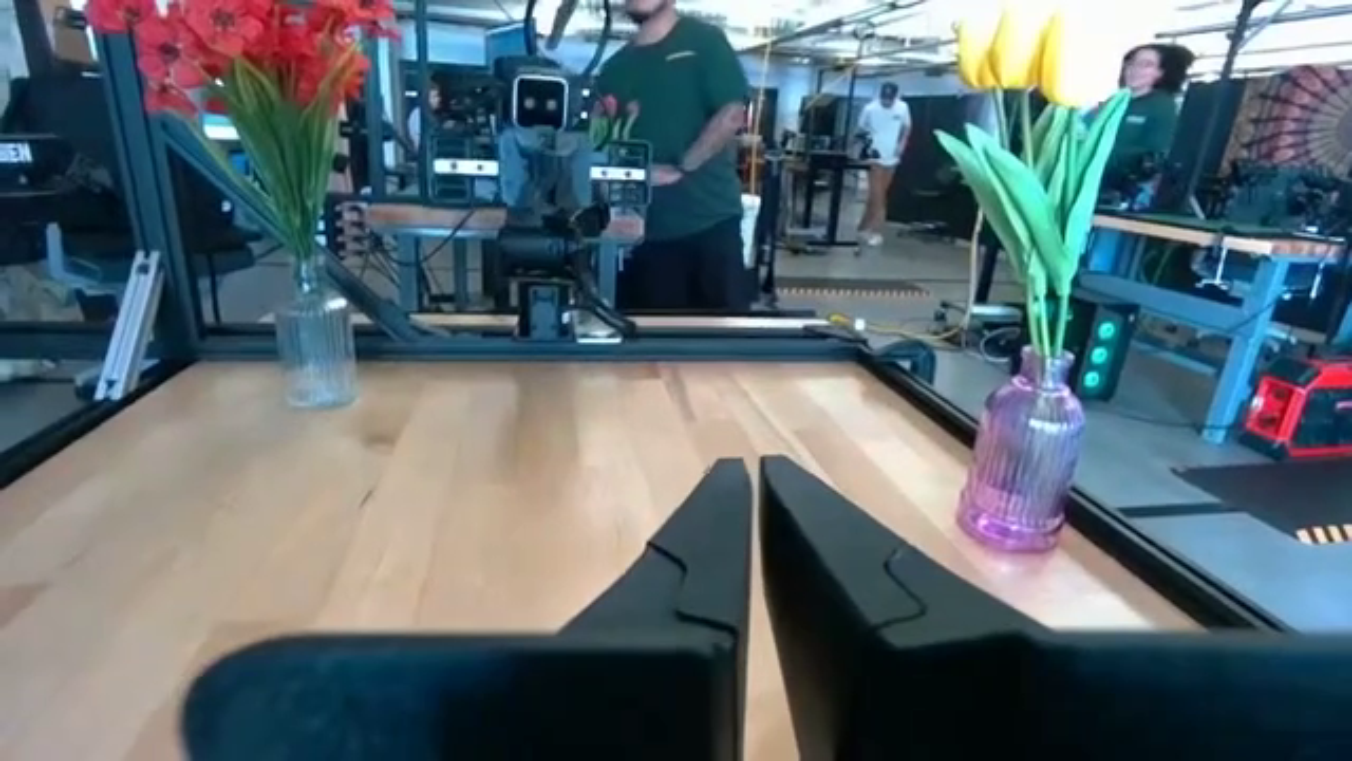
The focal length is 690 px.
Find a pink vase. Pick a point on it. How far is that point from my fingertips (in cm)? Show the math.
Where the fingertips would meet: at (737, 492), depth: about 10.9 cm
Pink vase: at (1025, 455), depth: about 42.8 cm
Ahead = object depth - fingertip depth = 42.8 - 10.9 = 31.9 cm
Right of the fingertips: about 21.3 cm
Down from the fingertips: about 3.2 cm
Total distance = sqrt(ahead^2 + right^2 + down^2) = sqrt(31.9^2 + 21.3^2 + 3.2^2) = 38.5 cm
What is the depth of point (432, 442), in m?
0.543
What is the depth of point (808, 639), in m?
0.073
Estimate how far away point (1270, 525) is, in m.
2.158
